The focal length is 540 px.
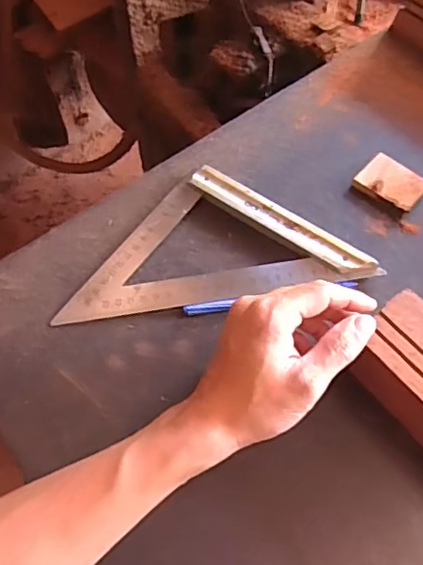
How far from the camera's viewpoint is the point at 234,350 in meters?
0.347

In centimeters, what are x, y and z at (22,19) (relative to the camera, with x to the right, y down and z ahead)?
(-36.2, -50.3, 101.2)

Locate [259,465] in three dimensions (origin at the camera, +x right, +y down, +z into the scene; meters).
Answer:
(0.033, 0.124, 0.372)

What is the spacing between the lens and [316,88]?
54.3 cm

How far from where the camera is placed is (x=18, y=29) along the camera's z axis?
1023 mm

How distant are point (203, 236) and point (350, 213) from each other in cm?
13.2

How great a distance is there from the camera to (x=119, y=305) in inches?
16.99

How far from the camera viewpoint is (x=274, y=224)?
0.456 m

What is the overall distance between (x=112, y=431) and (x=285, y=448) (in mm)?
123

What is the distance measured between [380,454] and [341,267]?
0.144 metres

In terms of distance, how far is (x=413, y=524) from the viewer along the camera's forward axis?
0.358 meters

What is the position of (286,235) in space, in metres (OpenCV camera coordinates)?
(0.063, -0.039, 0.451)

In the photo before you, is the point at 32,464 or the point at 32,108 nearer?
the point at 32,464

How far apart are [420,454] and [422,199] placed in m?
0.223

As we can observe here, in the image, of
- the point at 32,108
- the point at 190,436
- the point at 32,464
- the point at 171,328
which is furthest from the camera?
the point at 32,108

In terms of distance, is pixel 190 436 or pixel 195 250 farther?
pixel 195 250

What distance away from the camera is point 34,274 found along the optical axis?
45.5 centimetres

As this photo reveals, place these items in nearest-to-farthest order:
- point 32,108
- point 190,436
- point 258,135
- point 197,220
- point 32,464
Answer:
1. point 190,436
2. point 32,464
3. point 197,220
4. point 258,135
5. point 32,108

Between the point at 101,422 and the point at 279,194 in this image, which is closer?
the point at 101,422

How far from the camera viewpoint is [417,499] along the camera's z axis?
1.191ft

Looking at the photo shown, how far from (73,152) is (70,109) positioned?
5.76 inches

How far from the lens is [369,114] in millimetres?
525

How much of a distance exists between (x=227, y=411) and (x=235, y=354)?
0.035 meters
